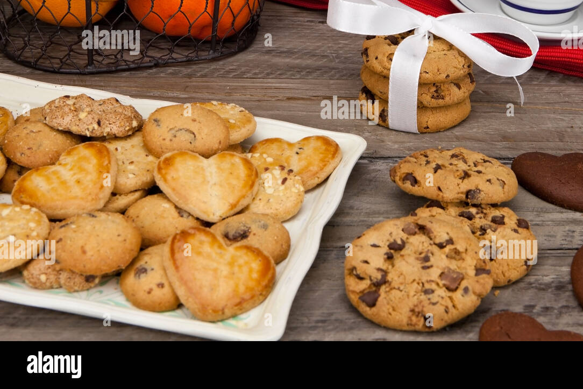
Give an estimate of the overall length of the heart-shaped cookie at (216, 274). (in centimetres) Reply in plain English.
I make the heart-shaped cookie at (216, 274) about 4.9 centimeters.
How far away from the viewer does the white satin ribbon at (415, 46) sit (centimetres)? Reply in plain English.
Depth: 61.8 centimeters.
In three-dimensional space, how far apart are the heart-shaped cookie at (216, 274) and the white satin ribbon at (415, 46) (centimetres)? Reply in plain English.
Close to 18.8 centimeters.
